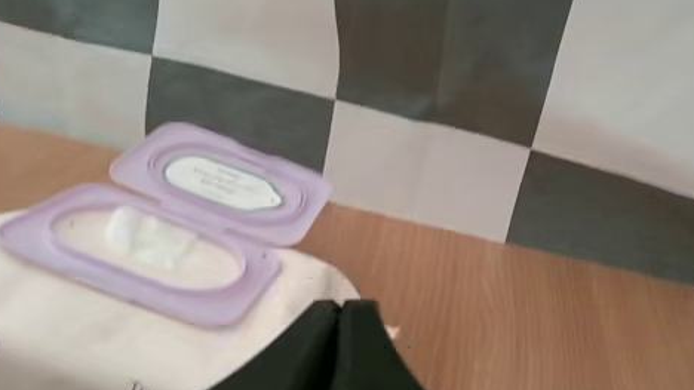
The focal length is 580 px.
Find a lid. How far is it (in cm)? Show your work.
Position in the image: (211, 180)
Opposite edges: (131, 149), (315, 218)
Size in the image = sqrt((315 - 131)^2 + (218 - 149)^2) = 197 px
Real size ≈ 10.9 cm
Distance from the camera = focal length * real size / size in the image = 580 * 10.9 / 197 = 32.1 cm
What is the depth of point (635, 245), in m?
0.445
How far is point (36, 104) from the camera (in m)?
0.486
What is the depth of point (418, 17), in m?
0.386
